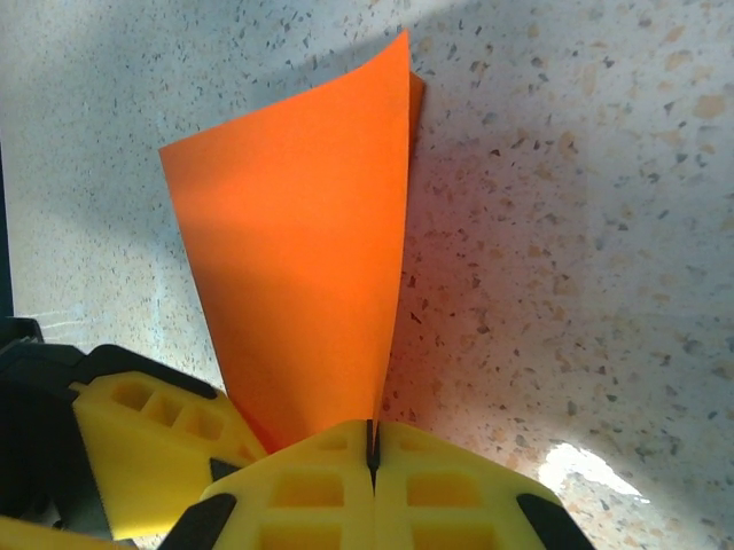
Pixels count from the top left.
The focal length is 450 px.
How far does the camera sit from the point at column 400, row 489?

64 millimetres, roughly.

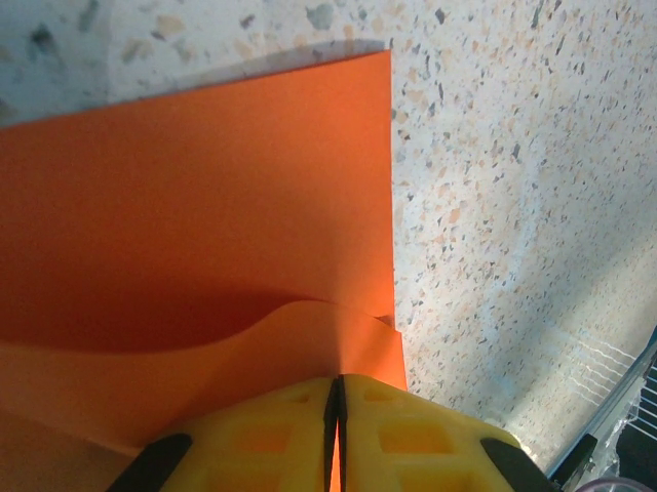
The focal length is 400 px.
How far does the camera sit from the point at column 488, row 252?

119 millimetres, roughly.

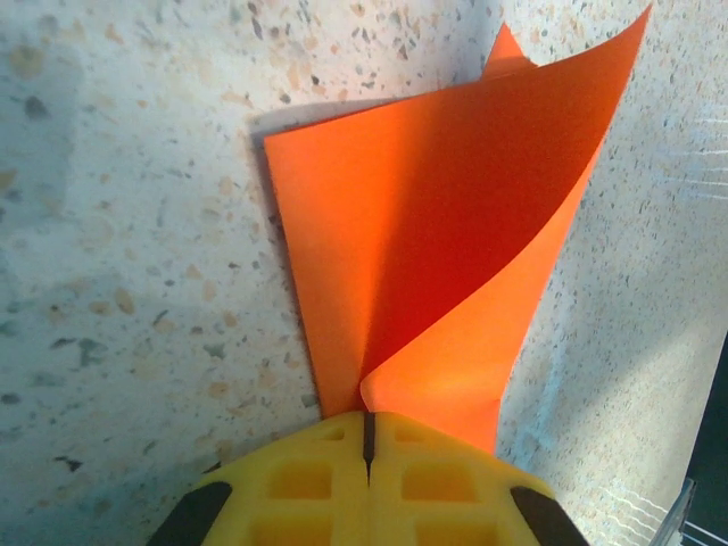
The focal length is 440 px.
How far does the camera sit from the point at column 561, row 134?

88 millimetres, roughly.

